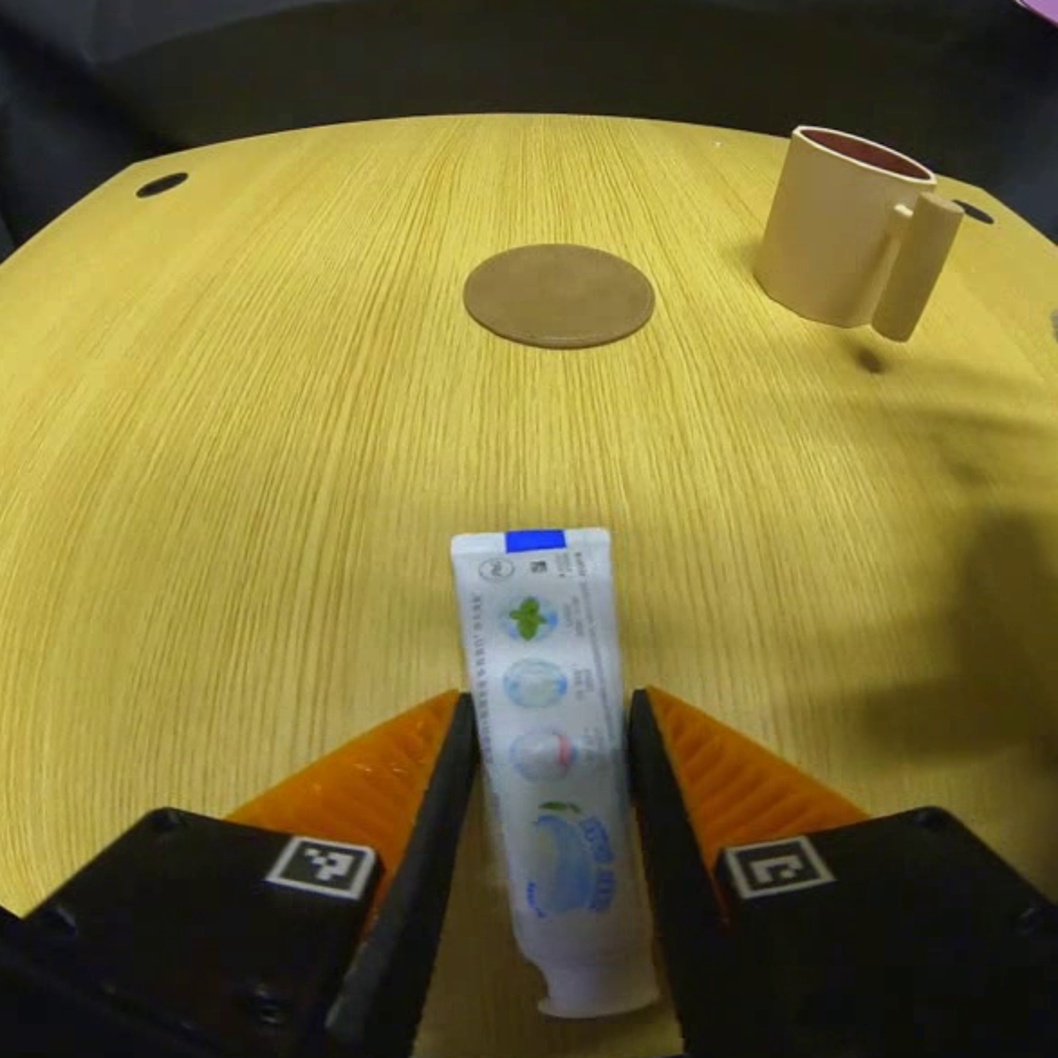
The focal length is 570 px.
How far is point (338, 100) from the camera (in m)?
0.423
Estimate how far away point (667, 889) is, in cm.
6.4
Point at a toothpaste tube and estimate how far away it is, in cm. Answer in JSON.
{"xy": [531, 575], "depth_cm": 13.3}
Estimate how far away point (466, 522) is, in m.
0.176
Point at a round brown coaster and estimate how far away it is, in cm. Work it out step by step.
Position in the image: (555, 295)
Edge pixels: (464, 296), (654, 296)
Apparent span = 654 - 464 = 190 px
Real span ≈ 8.9 cm
Distance = focal length × real span / apparent span = 570 × 8.9 / 190 = 26.7 cm
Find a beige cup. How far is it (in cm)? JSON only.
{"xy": [860, 219], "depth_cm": 20.5}
